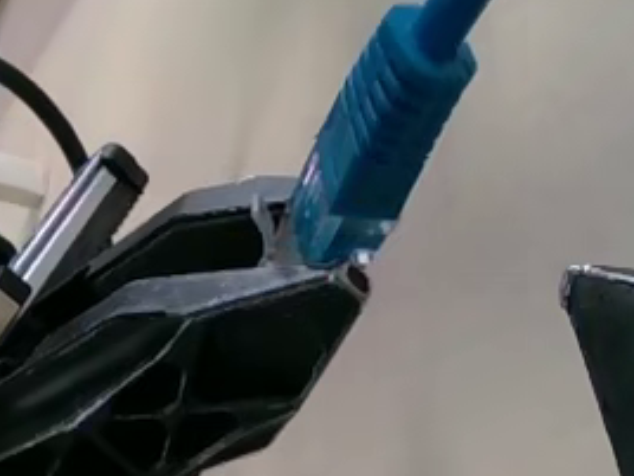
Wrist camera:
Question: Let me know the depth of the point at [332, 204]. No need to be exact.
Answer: 10 cm

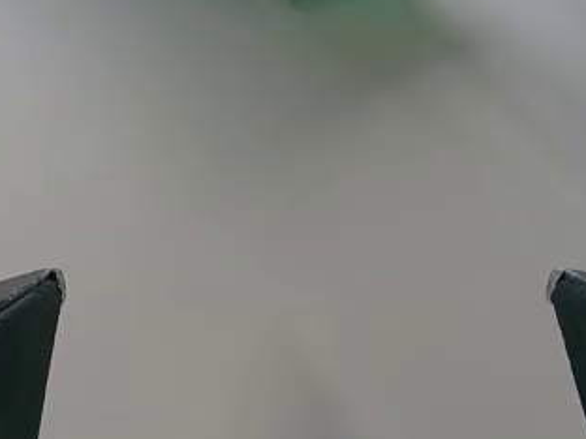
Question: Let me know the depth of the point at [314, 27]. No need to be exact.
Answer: 26 cm

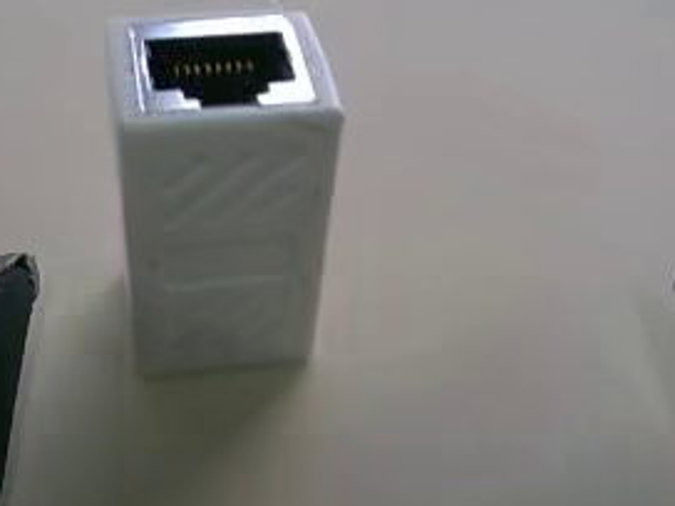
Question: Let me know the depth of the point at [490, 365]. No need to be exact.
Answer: 11 cm

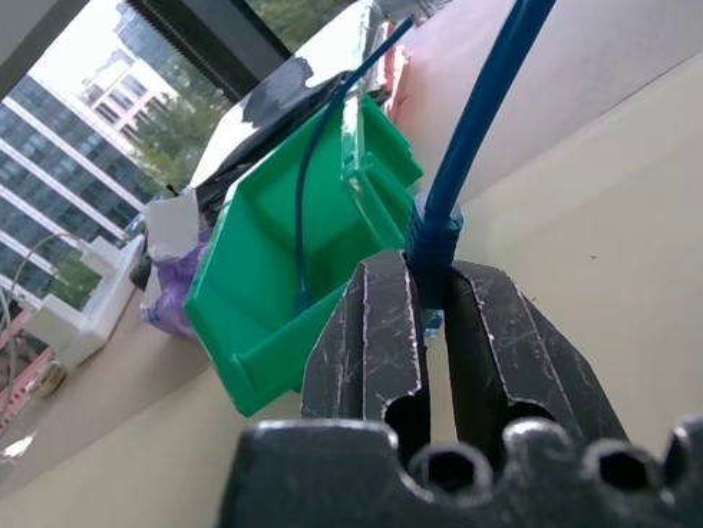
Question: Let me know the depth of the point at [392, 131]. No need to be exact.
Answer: 31 cm

